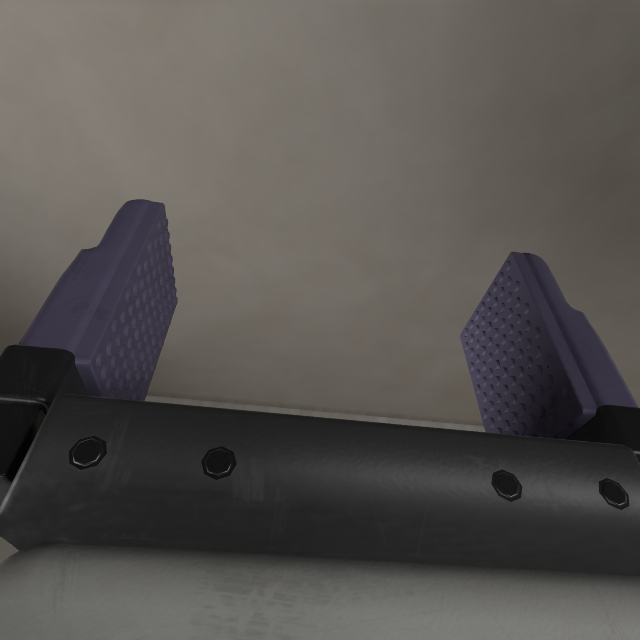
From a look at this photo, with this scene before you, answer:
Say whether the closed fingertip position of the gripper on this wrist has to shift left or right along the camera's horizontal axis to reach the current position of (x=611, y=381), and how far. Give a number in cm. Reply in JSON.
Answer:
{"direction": "right", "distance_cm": 5.9}

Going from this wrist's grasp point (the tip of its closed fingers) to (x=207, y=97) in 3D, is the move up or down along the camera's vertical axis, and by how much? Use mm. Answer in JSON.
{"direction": "up", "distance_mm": 493}

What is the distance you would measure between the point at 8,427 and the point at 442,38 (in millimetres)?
1058

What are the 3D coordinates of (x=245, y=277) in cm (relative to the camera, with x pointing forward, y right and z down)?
(138.3, -23.9, -13.6)

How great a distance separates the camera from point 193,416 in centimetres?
6.5

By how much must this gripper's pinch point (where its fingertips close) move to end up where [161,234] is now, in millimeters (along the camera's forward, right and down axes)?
(-19, -45, -9)

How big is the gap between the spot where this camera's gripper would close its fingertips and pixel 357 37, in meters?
0.95

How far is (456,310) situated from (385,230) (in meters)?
0.43

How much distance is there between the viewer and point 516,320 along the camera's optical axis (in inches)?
4.48

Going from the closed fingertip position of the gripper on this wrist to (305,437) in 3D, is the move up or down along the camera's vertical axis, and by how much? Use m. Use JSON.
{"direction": "down", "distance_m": 0.031}

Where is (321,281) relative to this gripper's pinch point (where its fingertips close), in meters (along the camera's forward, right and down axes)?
(1.261, 0.001, -0.112)

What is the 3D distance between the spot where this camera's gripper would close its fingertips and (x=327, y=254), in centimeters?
119.3

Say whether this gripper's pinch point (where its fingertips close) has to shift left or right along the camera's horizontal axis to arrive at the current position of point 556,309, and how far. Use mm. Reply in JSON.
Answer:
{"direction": "right", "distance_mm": 54}

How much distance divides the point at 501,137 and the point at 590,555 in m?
1.16

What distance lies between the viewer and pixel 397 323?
1.53m

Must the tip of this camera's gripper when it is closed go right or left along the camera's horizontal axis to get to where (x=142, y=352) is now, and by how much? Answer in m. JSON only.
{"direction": "left", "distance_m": 0.048}

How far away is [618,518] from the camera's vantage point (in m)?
0.07

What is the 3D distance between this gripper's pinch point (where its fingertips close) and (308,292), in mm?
1301

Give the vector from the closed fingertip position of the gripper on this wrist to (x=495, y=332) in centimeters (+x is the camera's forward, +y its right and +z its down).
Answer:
(-0.7, 4.6, 1.6)

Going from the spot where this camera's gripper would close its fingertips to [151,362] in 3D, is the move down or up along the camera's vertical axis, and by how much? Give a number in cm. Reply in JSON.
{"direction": "down", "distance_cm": 2.4}
